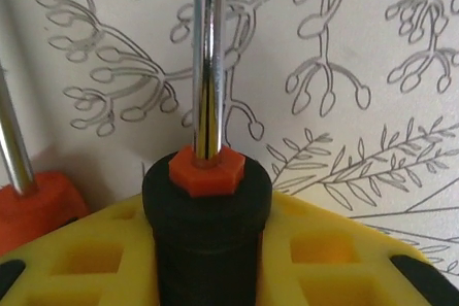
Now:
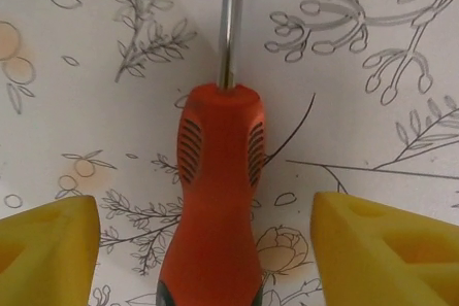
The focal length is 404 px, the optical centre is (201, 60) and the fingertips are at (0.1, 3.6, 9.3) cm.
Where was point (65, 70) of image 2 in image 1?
out of view
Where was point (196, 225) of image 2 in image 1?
out of view
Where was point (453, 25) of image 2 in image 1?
[263, 62]
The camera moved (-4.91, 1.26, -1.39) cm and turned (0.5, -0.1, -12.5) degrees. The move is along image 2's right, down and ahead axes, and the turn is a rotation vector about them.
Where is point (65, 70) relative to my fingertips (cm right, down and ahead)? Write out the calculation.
Match in image 1: out of view, so can't triangulate
Depth ≈ 11.7 cm
Right of the camera = (x − centre x) × depth ÷ focal length = (65 − 201) × 11.7 ÷ 404 = -3.9 cm
Down from the camera = (y − centre y) × depth ÷ focal length = (70 − 60) × 11.7 ÷ 404 = 0.3 cm
From the fingertips = (right, down, depth) − fingertips = (-3.9, 0.3, 11.7) − (0.1, 3.6, 9.3) = (-4.0, -3.3, 2.4) cm
Would closing now pinch that exact spot? no
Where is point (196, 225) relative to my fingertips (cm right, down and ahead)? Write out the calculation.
Match in image 1: out of view, so can't triangulate
Depth ≈ 10.4 cm
Right of the camera = (x − centre x) × depth ÷ focal length = (196 − 201) × 10.4 ÷ 404 = -0.1 cm
Down from the camera = (y − centre y) × depth ÷ focal length = (225 − 60) × 10.4 ÷ 404 = 4.2 cm
From the fingertips = (right, down, depth) − fingertips = (-0.1, 4.2, 10.4) − (0.1, 3.6, 9.3) = (-0.2, 0.6, 1.1) cm
Would closing now pinch that exact spot? maybe
